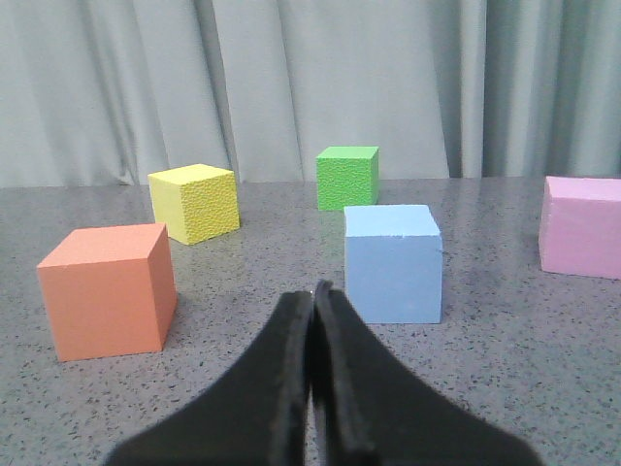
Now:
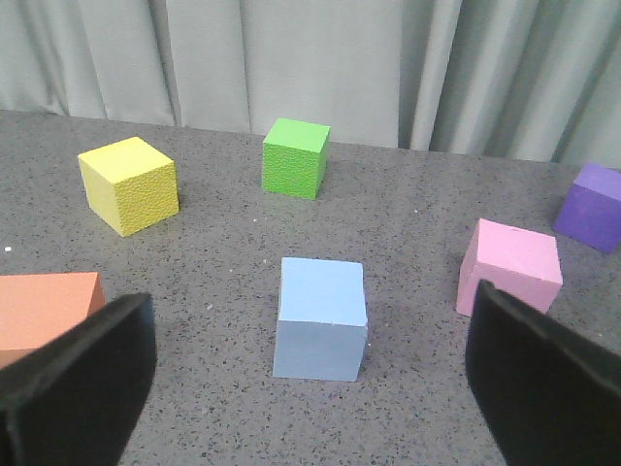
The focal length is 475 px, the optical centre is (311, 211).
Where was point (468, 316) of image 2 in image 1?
[557, 273]
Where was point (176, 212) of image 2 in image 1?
[237, 226]
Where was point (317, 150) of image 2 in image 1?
[368, 158]
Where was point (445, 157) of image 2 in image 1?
[501, 179]
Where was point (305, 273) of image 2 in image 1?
[368, 212]
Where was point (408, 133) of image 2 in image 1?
[458, 164]
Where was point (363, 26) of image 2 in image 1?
[398, 64]
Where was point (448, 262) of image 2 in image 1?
[524, 240]
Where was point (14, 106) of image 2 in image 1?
[92, 181]
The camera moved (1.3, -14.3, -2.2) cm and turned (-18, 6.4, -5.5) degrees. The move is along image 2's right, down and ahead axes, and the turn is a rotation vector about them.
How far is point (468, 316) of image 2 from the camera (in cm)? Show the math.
In image 1: (557, 273)
Lens distortion: small
Without the rotation = (557, 273) rotated by (18, -6.4, 5.5) degrees = (494, 143)
Disparity in y = 143 - 316 = -173 px
Pixels from centre = 143 - 211 = -68 px
Depth = (focal length * move down - pixels from centre * move ahead) / disparity = (475 * (-14.3) - (-68) * (-2.2)) / (-173) = (-6792.5 - 149.6) / (-173) = -6942.1 / (-173) = 40.1 cm
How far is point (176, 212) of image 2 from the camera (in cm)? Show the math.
In image 1: (237, 226)
Lens distortion: small
Without the rotation = (237, 226) rotated by (18, -6.4, 5.5) degrees = (183, 61)
Disparity in y = 61 - 212 = -151 px
Pixels from centre = 61 - 211 = -150 px
Depth = (focal length * move down - pixels from centre * move ahead) / disparity = (475 * (-14.3) - (-150) * (-2.2)) / (-151) = (-6792.5 - 330) / (-151) = -7122.5 / (-151) = 47.2 cm
